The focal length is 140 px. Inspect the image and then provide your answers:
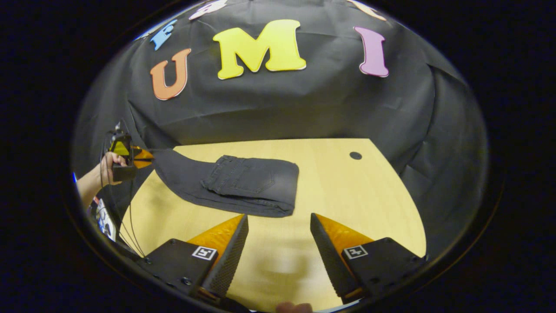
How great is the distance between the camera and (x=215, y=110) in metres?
0.589

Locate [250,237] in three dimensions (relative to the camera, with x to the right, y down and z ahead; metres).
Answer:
(-0.070, 0.221, 0.298)

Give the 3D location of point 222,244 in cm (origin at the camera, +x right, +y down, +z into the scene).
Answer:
(-4.4, 7.6, 8.5)

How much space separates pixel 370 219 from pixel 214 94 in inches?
31.64

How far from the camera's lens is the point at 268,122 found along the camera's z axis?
0.611 m

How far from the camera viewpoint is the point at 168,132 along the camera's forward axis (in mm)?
692

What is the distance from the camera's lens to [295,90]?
1.613 ft

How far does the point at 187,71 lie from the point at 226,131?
44.9 centimetres

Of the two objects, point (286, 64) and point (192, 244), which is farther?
point (286, 64)

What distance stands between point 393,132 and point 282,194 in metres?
0.636

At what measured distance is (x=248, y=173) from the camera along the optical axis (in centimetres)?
43.9

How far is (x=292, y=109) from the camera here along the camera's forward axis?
1.814ft

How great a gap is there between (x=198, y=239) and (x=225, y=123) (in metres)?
0.646

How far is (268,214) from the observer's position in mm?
349

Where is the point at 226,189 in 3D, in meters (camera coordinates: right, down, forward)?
(-0.159, 0.101, 0.393)

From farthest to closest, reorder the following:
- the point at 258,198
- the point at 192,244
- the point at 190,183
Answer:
1. the point at 190,183
2. the point at 258,198
3. the point at 192,244

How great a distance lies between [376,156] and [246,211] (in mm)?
555

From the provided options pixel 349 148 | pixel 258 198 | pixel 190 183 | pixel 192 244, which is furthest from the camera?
pixel 349 148

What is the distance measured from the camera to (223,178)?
423mm

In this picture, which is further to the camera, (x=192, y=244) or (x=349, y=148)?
(x=349, y=148)

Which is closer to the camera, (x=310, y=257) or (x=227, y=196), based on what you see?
(x=310, y=257)

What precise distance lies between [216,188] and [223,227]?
12.49 inches

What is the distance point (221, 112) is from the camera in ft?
1.952
